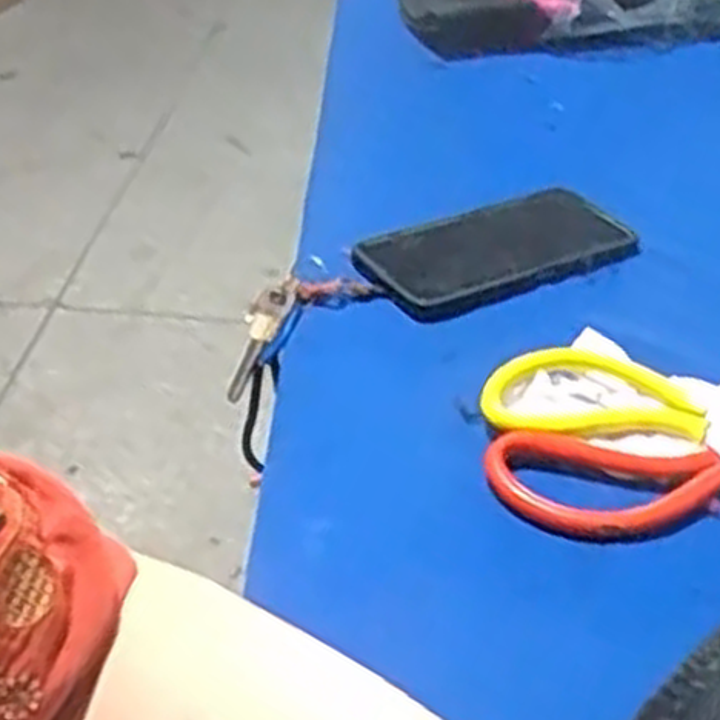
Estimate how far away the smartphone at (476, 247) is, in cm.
66.3
